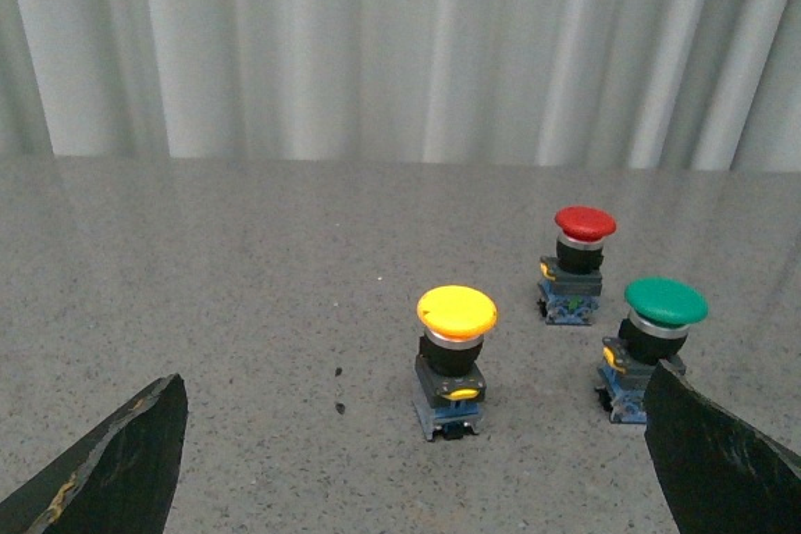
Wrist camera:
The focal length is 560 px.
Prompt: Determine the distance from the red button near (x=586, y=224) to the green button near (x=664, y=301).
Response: 0.093m.

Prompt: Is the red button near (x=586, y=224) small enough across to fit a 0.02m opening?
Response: No.

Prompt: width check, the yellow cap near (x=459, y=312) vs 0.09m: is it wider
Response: No.

